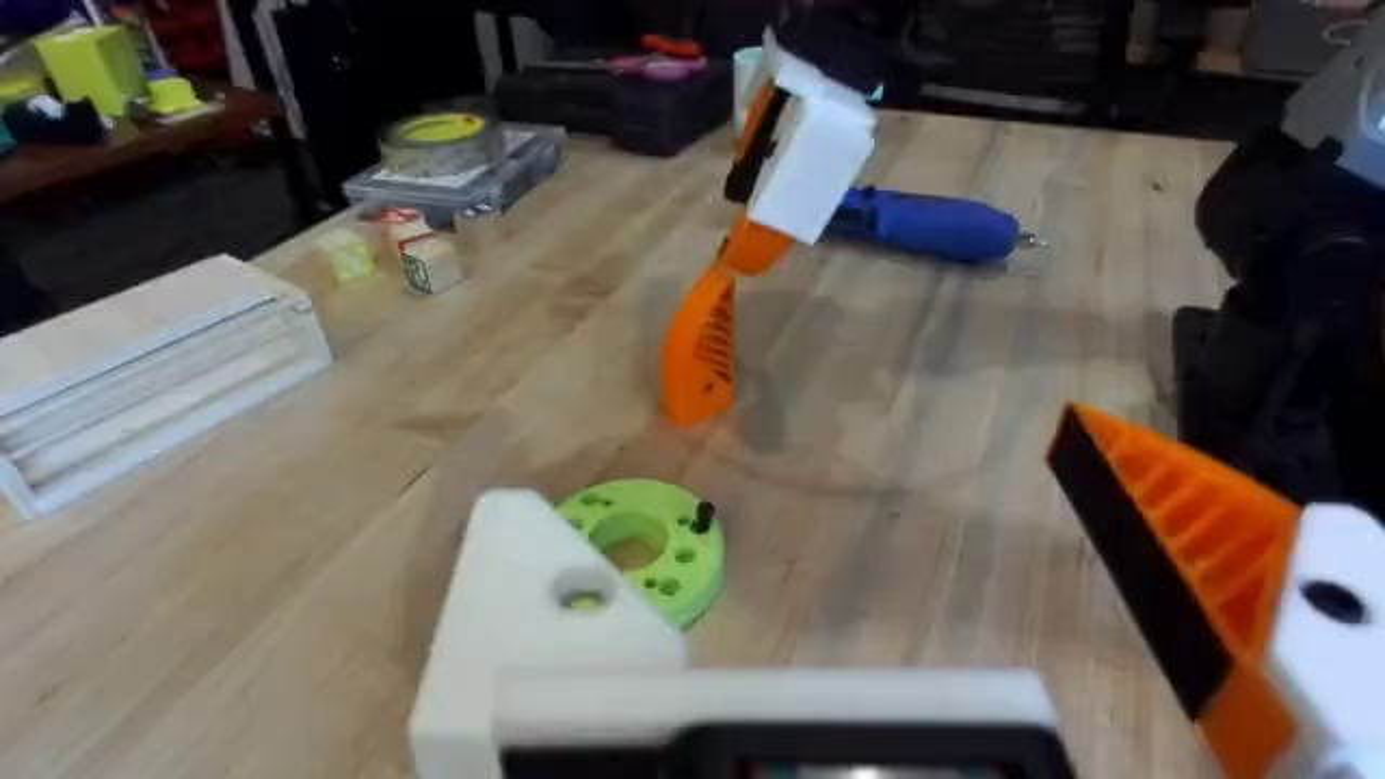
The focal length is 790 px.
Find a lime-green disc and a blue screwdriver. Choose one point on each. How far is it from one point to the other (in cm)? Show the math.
Lime-green disc: pixel (632, 509), depth: about 38.1 cm
Blue screwdriver: pixel (959, 230), depth: about 59.0 cm
Offset in the image plane: about 29.2 cm
Depth offset = 59.0 - 38.1 = 20.9 cm
Total distance = sqrt(offset in the image plane^2 + depth offset^2) = sqrt(29.2^2 + 20.9^2) = 35.9 cm
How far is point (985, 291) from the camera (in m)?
0.578
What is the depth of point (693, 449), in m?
0.447
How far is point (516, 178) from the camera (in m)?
0.733
